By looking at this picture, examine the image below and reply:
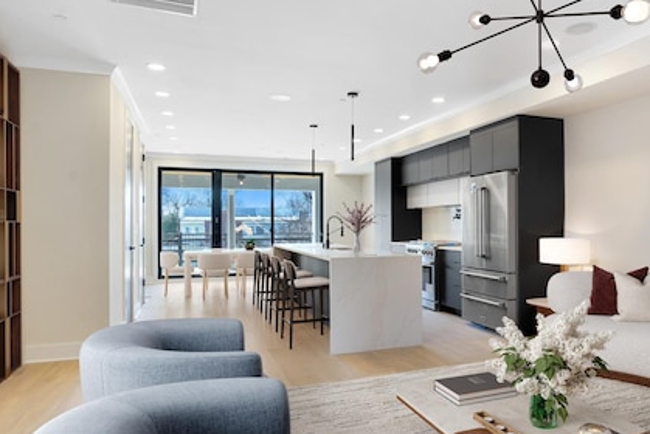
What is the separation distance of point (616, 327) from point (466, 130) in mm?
3141

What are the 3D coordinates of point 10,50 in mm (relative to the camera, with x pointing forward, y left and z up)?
(4416, 2618, 1407)

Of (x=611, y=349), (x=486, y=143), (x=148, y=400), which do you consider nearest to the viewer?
(x=148, y=400)

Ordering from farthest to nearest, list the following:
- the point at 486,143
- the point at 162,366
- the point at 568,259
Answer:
the point at 486,143
the point at 568,259
the point at 162,366

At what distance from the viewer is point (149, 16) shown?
3638mm

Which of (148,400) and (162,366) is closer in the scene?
(148,400)

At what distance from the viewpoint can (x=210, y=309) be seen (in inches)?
287

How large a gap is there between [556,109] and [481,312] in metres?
2.45

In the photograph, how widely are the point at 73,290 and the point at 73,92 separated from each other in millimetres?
1844

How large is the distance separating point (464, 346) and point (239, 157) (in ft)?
24.1

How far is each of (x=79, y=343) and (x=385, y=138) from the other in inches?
212

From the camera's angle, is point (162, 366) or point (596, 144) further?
point (596, 144)

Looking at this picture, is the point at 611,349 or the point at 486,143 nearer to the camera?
the point at 611,349

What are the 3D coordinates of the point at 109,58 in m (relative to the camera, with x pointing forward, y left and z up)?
(4.56, 1.90, 1.43)

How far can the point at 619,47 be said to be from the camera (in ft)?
11.7

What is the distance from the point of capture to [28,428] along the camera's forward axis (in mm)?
3217

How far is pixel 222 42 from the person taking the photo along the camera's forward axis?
161 inches

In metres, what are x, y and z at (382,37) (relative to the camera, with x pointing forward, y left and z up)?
(3.80, -0.48, 1.45)

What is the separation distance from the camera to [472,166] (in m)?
5.73

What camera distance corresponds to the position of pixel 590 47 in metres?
3.77

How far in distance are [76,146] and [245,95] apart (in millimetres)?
1826

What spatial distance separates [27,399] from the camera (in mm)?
3740

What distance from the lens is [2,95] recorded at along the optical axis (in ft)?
14.4
